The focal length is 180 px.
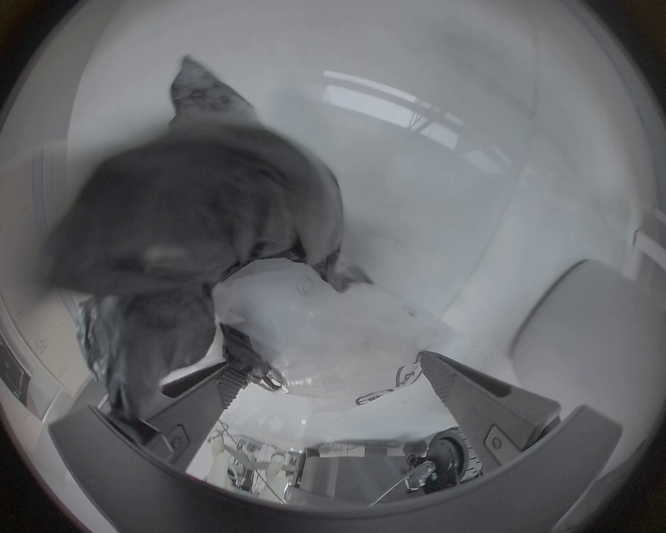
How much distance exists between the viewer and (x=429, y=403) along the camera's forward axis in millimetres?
215

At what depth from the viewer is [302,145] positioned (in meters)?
0.10
